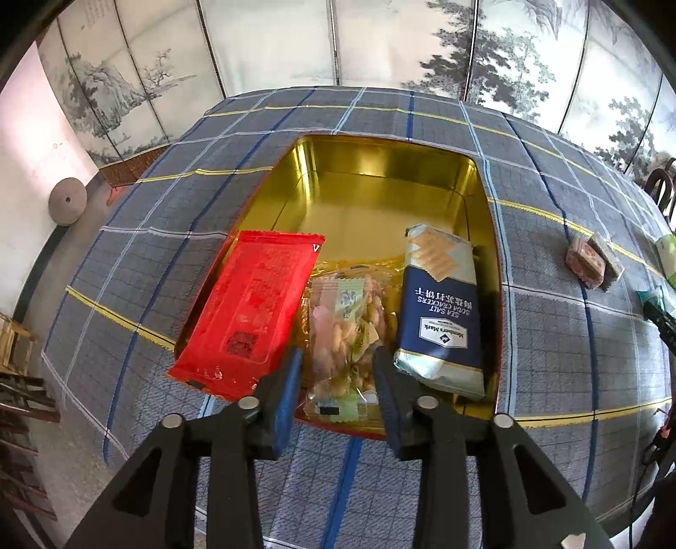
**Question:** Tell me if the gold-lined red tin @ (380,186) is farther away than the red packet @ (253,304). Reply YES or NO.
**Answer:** YES

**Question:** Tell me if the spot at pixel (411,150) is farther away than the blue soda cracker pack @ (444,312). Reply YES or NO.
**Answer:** YES

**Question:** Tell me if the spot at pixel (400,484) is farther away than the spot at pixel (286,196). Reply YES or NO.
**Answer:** NO

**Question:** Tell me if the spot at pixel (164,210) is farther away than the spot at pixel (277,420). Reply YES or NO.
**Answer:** YES

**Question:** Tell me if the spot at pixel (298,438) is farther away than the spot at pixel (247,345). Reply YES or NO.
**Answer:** YES

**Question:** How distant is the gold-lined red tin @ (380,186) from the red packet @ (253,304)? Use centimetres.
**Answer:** approx 18.6 cm

